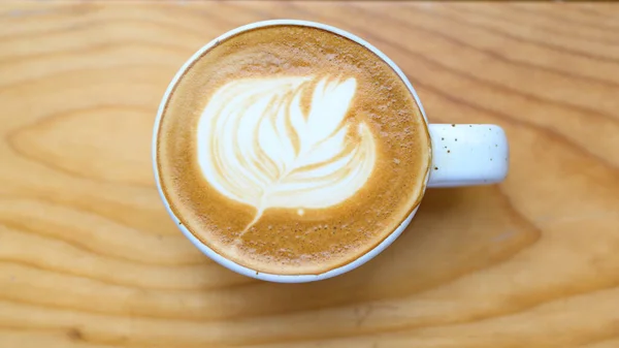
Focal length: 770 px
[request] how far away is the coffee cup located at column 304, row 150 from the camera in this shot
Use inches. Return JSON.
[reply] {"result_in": 10.2}
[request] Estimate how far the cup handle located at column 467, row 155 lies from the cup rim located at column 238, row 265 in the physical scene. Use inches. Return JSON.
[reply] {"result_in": 3.4}
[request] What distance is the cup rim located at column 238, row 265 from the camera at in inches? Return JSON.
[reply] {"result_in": 9.9}
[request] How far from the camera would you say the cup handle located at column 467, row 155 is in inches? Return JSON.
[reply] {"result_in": 10.3}
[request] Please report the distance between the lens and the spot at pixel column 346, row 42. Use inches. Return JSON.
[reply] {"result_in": 10.5}
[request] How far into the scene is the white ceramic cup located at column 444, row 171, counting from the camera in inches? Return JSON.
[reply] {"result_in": 10.3}
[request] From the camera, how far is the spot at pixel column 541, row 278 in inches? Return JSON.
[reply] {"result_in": 11.5}
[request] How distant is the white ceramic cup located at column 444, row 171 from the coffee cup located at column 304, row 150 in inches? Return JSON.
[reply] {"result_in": 1.9}
